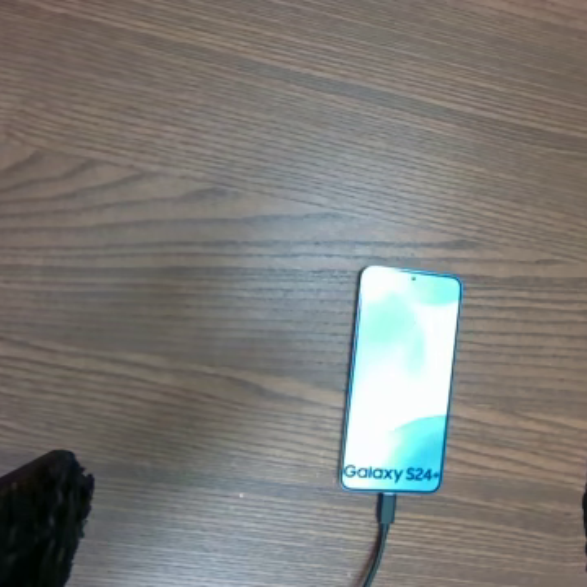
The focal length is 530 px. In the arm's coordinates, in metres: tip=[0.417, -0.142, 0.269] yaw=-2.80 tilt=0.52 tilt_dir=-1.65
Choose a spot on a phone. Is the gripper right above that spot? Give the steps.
Phone: pixel (410, 300)
Spot straight below the gripper: (252, 348)
Gap right in the image ≈ 0.109 m
Gap up in the image ≈ 0.033 m
Image right, in the arm's axes = (cos(yaw), sin(yaw)) = (cos(-2.80), sin(-2.80)) = (-0.942, -0.335)
Image up, in the arm's axes = (-sin(yaw), cos(yaw)) = (0.335, -0.942)
Move = gap right × image right + gap up × image up = 0.109 × (-0.942, -0.335) + 0.033 × (0.335, -0.942) = (-0.092, -0.068) m
Target = tip + move = (0.417, -0.142) + (-0.092, -0.068) = (0.325, -0.210) m
Distance to move = √((-0.092)² + (-0.068)²) = 0.114 m
Lined up (within 0.02 m)? 0.114 ≥ 0.02, so no
